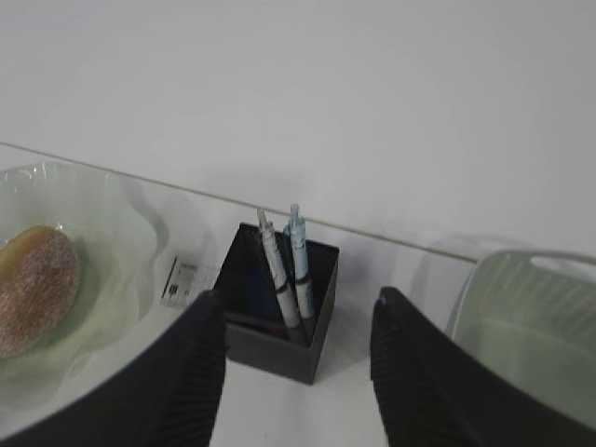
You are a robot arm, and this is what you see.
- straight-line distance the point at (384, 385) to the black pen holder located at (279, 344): 183 millimeters
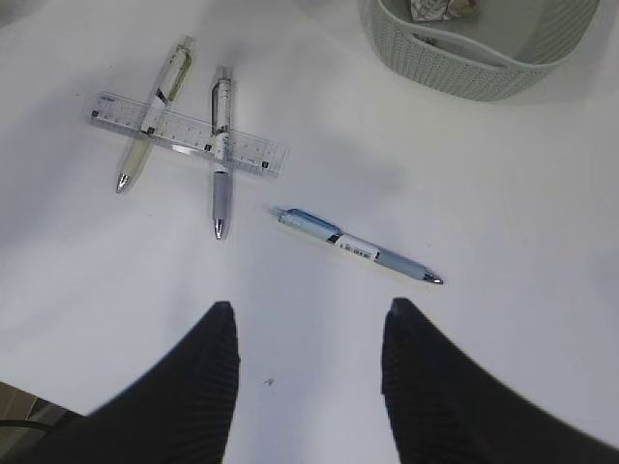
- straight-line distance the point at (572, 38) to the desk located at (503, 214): 136 millimeters
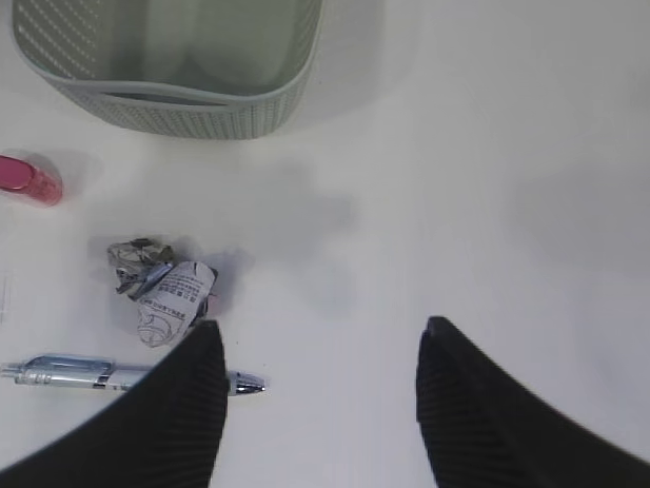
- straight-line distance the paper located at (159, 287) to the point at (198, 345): 206 millimeters
